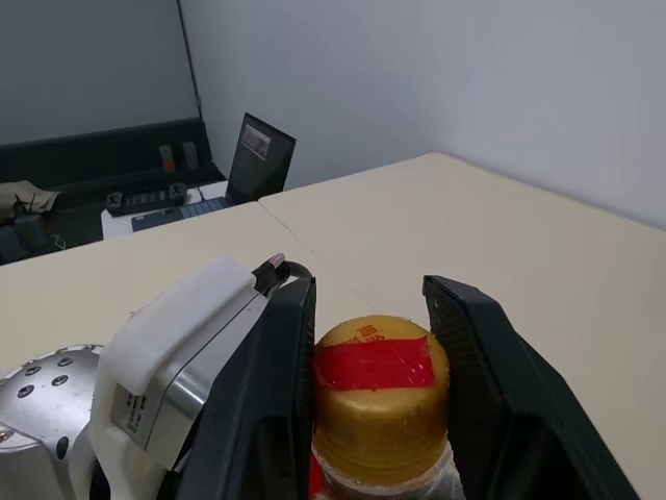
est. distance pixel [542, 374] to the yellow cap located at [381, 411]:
1.1 inches
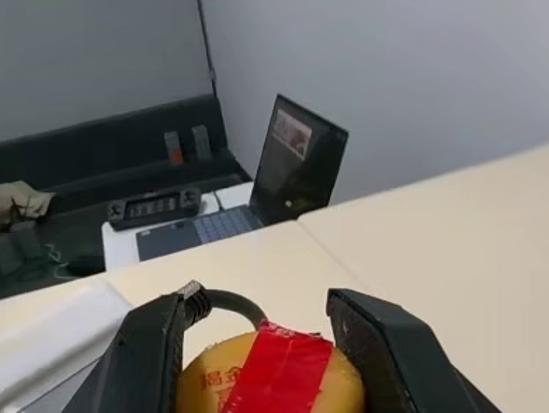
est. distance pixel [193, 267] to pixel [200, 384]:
22.0 inches
